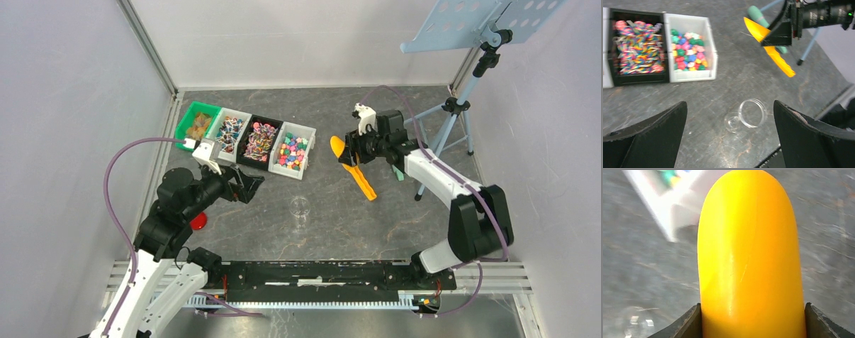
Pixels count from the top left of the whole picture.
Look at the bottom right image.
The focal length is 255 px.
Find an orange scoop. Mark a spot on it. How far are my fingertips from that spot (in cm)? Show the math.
Where the fingertips would meet: at (755, 310), depth ≈ 15.0 cm
Orange scoop: at (751, 275), depth ≈ 11.8 cm
Forward = object depth - fingertip depth = 11.8 - 15.0 = -3.2 cm
Right of the fingertips ≈ -0.2 cm
Down from the fingertips ≈ -2.0 cm
Distance = sqrt(forward^2 + right^2 + down^2) = sqrt((-3.2)^2 + (-0.2)^2 + (-2.0)^2) = 3.8 cm
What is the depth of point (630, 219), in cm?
33.4
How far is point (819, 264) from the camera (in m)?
0.256
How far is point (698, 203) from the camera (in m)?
0.247
